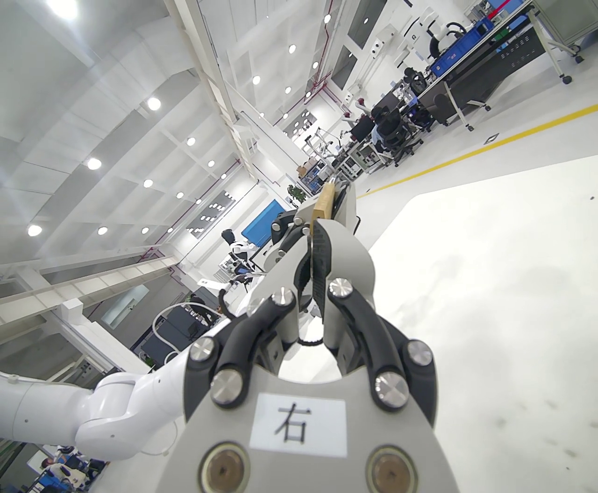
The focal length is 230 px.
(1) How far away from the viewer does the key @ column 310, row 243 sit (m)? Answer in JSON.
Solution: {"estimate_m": 0.119}
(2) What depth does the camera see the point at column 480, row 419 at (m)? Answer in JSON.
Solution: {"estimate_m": 0.164}
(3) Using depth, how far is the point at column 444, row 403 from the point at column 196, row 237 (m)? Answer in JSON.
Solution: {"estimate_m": 6.272}
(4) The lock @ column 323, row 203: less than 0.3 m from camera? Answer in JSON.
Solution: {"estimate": true}
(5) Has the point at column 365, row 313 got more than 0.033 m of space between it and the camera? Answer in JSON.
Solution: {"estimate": true}
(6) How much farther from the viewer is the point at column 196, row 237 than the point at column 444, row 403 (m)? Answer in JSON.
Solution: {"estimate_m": 5.618}
